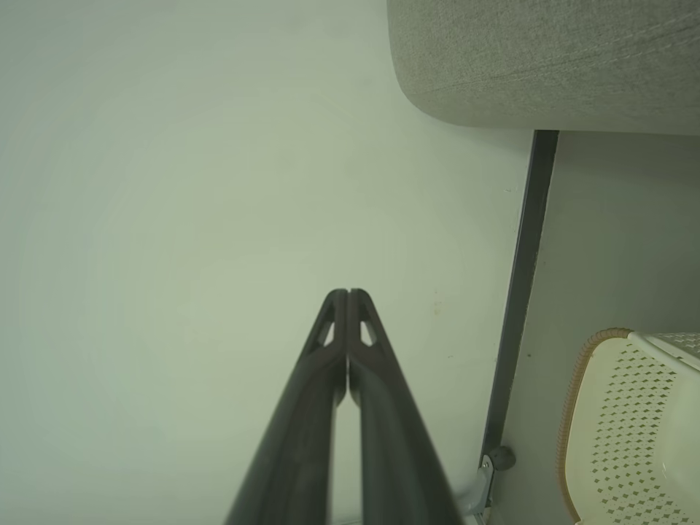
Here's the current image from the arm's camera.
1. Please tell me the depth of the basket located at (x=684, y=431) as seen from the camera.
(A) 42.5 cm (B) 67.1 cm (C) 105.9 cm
(A)
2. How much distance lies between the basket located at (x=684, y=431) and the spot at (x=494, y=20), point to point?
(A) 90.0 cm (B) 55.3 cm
(B)
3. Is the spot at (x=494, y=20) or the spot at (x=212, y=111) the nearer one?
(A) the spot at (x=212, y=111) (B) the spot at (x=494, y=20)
(B)
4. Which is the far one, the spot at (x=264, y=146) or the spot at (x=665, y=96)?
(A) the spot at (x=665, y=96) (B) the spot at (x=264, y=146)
(B)
